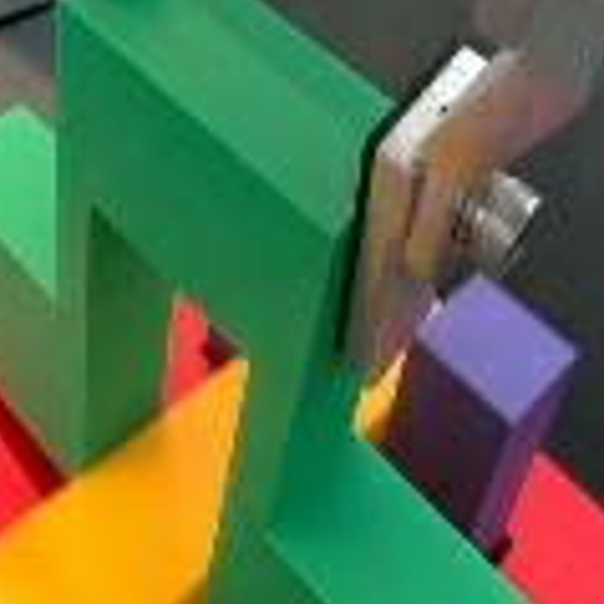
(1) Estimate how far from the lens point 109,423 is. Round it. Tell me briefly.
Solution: From where the picture was taken, point 109,423 is about 7 inches away.
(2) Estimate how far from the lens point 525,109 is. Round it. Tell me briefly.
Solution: From where the picture was taken, point 525,109 is about 4 inches away.
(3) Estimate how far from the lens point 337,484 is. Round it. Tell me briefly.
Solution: From where the picture was taken, point 337,484 is about 6 inches away.
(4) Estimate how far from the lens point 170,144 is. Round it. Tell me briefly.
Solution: From where the picture was taken, point 170,144 is about 5 inches away.
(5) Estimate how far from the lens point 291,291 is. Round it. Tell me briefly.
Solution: From where the picture was taken, point 291,291 is about 5 inches away.
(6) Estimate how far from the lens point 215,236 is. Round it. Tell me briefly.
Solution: From where the picture was taken, point 215,236 is about 5 inches away.
